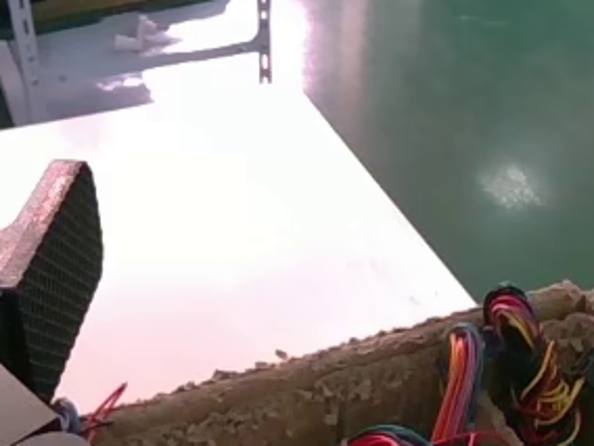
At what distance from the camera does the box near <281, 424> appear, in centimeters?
45.1 cm
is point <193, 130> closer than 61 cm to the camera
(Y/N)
N
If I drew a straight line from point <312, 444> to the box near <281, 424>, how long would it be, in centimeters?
2.2 cm
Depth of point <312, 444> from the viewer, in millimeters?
461 mm
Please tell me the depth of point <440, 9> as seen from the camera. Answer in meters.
2.588 m
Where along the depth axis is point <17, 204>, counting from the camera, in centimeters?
99.7 cm
